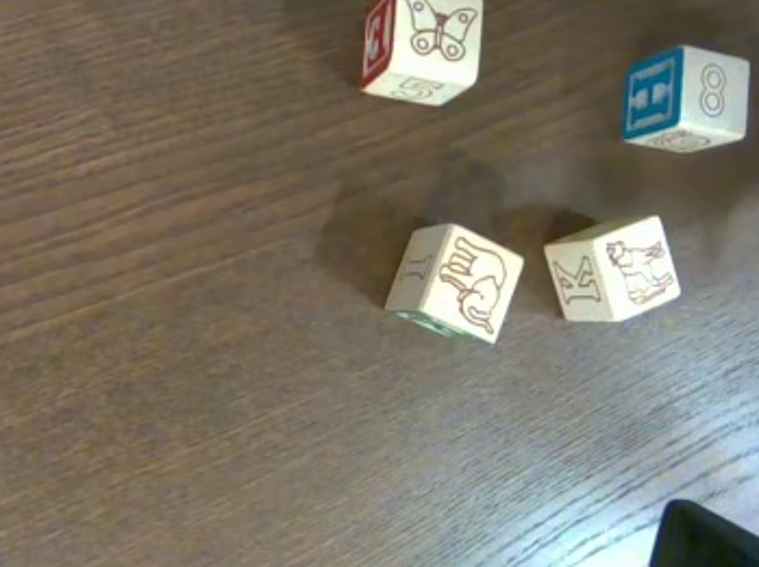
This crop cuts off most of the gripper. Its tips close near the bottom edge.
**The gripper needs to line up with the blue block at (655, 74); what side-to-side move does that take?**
Right 12.9 centimetres

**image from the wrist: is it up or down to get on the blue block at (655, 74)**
Up

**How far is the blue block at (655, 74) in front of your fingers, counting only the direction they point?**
Approximately 20.3 centimetres

